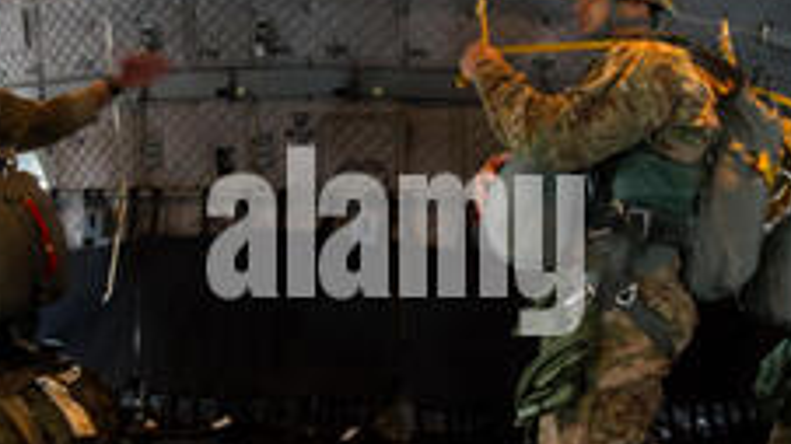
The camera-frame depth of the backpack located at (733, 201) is 52 inches.
